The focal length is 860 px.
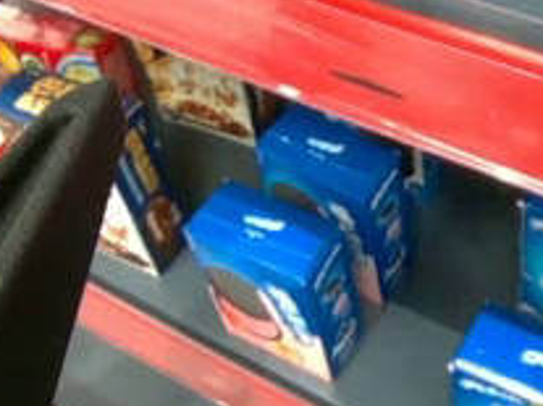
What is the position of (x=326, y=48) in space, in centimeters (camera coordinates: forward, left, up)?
(27.8, -1.9, 5.1)

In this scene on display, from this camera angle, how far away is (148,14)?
0.321 meters

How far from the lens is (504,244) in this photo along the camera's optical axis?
0.673 meters

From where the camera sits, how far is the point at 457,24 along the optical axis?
251 mm

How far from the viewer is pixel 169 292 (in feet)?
2.320

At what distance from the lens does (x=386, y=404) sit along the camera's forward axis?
0.625 metres

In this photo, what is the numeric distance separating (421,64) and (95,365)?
0.749 meters

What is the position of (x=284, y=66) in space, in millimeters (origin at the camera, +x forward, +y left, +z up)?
(293, -5, 47)

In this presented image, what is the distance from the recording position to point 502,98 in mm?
247

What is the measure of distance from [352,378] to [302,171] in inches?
6.61

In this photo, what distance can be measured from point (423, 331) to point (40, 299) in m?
0.577

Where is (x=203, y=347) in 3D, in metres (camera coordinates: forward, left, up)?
(0.674, 0.048, -0.108)

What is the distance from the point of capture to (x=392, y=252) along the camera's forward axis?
2.082 feet

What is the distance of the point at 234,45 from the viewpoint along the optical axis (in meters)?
0.302

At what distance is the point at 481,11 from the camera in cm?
24.6
